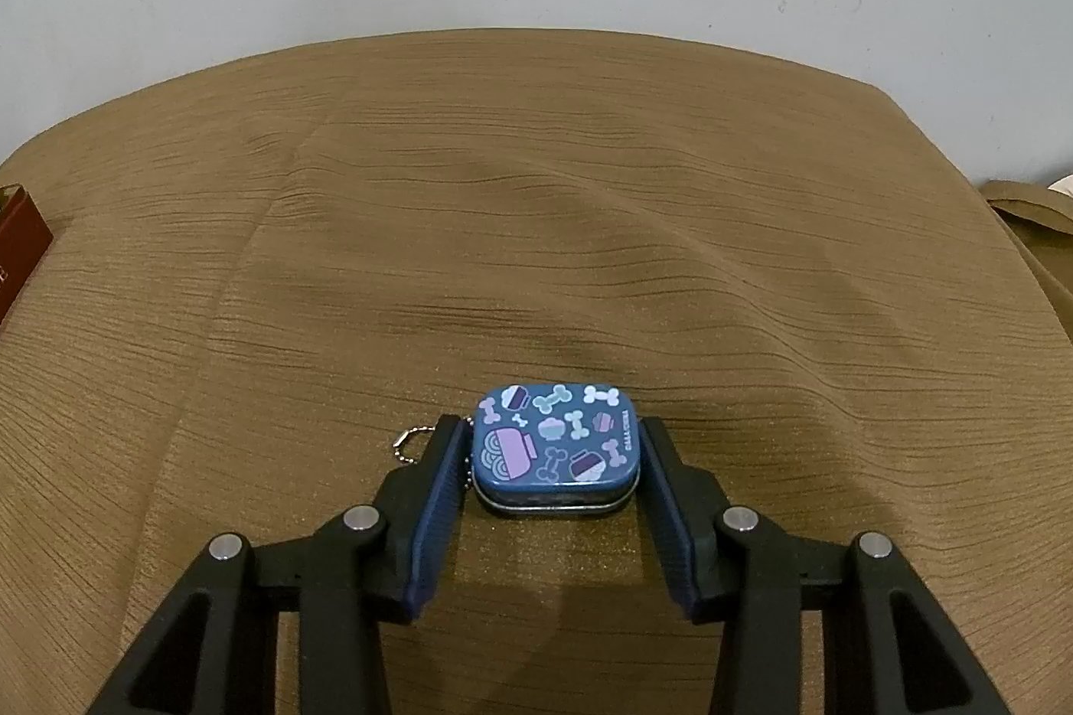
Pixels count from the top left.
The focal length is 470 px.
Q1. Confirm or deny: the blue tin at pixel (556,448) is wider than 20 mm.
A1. Yes.

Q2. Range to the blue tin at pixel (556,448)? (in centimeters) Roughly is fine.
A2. It's 10 cm away.

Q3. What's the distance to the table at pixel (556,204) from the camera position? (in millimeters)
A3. I'd estimate 170 mm.

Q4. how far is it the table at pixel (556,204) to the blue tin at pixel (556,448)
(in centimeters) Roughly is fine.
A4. Roughly 10 cm.

